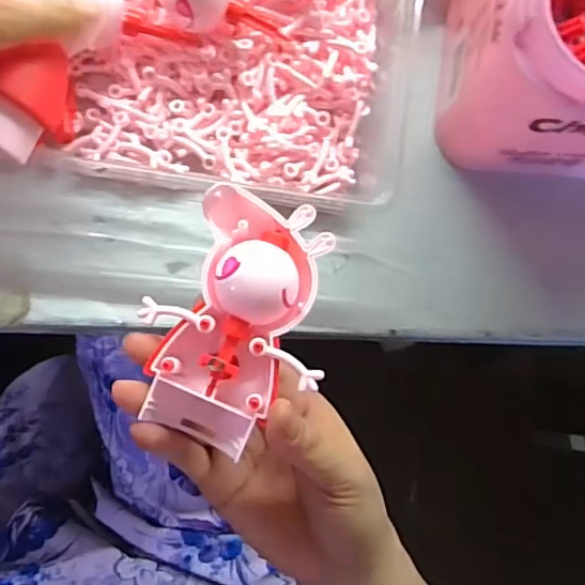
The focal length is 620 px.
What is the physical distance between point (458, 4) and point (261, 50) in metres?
0.117

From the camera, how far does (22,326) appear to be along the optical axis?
28.9 centimetres

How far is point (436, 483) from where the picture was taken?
3.580ft

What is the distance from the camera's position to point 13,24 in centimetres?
22.6

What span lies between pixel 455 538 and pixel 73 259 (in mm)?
965

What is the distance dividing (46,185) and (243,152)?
100 millimetres

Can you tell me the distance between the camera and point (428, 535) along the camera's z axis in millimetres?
1078

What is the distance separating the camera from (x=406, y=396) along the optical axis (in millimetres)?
1104

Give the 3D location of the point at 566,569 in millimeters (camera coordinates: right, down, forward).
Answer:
(483, 499, 1128)

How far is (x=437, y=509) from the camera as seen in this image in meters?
1.084

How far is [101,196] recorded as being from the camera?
309mm

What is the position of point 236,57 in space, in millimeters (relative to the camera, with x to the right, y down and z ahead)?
(-29, -115, 308)

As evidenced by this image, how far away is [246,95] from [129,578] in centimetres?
30.2

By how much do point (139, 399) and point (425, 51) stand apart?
0.257 meters

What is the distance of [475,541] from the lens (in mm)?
1056

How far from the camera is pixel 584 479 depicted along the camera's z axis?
1137 millimetres

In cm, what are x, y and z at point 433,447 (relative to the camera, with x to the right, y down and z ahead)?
(24.1, 27.5, 109.6)

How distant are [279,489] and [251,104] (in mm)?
189
